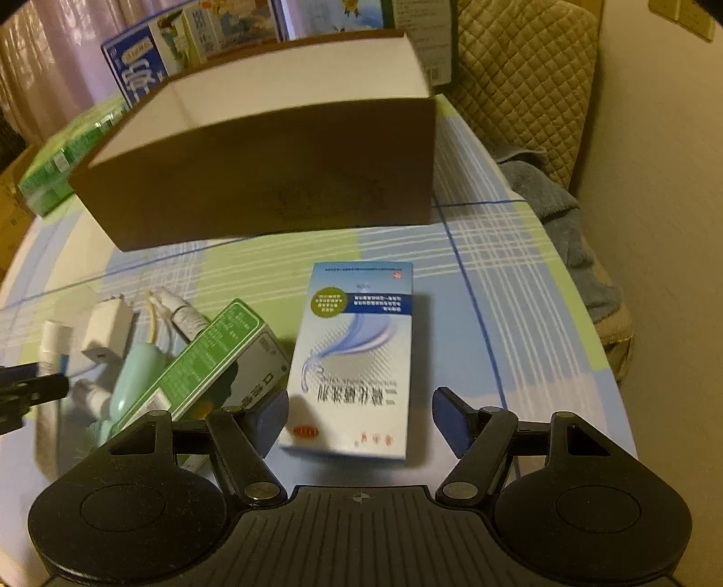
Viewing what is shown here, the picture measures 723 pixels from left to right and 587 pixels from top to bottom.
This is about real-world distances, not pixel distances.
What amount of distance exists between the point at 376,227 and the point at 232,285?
0.132 m

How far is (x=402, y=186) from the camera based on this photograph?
0.799 feet

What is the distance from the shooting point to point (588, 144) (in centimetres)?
63.6

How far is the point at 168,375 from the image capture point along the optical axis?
0.165 meters

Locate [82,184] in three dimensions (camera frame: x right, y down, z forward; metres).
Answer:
(-0.264, -0.122, 0.222)

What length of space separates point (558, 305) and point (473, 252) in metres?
0.080

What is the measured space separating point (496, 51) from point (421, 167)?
48.7 cm

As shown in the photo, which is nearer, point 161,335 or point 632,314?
point 161,335

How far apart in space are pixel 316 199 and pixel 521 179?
0.456 m

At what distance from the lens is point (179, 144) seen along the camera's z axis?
8.00 inches

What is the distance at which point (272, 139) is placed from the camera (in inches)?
8.14

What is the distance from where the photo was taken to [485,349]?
21.3cm

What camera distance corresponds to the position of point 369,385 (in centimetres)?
16.8

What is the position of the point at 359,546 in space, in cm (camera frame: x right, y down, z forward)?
(0.0, 3.7, 4.4)

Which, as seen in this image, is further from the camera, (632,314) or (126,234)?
(632,314)

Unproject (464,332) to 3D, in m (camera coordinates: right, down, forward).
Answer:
(0.070, 0.013, 0.222)

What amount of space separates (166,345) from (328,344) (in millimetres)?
155

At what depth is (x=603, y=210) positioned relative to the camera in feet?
2.169

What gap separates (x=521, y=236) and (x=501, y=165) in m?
0.376

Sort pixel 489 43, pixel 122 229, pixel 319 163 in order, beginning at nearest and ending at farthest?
1. pixel 319 163
2. pixel 122 229
3. pixel 489 43

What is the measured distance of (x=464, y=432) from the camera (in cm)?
9.9

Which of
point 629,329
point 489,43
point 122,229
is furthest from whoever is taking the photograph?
point 629,329

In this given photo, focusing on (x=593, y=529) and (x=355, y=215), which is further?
(x=355, y=215)
